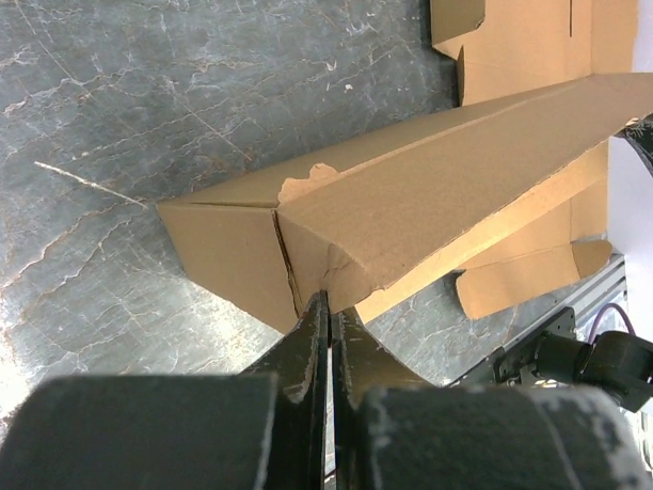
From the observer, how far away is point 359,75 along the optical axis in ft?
1.298

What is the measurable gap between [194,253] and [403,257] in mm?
171

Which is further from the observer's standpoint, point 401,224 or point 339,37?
point 339,37

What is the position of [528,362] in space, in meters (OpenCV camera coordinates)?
(0.282, 0.164, 0.572)

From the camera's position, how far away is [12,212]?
0.846ft

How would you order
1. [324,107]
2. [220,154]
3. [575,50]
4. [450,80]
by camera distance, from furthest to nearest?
[575,50]
[450,80]
[324,107]
[220,154]

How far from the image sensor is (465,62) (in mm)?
474

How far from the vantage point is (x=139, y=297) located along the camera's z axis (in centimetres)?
30.1

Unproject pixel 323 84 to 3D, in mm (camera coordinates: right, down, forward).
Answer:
(-2, -143, 374)

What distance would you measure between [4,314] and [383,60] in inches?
14.61

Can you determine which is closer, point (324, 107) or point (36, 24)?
point (36, 24)

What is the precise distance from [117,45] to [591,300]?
29.69 inches

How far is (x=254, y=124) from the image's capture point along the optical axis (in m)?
0.341

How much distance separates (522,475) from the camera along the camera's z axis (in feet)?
0.096

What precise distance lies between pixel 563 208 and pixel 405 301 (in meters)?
0.346

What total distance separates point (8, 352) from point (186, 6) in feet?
0.861

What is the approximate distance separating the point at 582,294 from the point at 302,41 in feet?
1.962

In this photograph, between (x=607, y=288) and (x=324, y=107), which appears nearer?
(x=324, y=107)

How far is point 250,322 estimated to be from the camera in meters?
0.350

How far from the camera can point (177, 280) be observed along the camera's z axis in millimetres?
315

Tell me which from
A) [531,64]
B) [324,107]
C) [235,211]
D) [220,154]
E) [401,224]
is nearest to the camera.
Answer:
[401,224]

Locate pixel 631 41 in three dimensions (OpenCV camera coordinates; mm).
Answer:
(462, -309, 620)

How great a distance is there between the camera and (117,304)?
293 mm
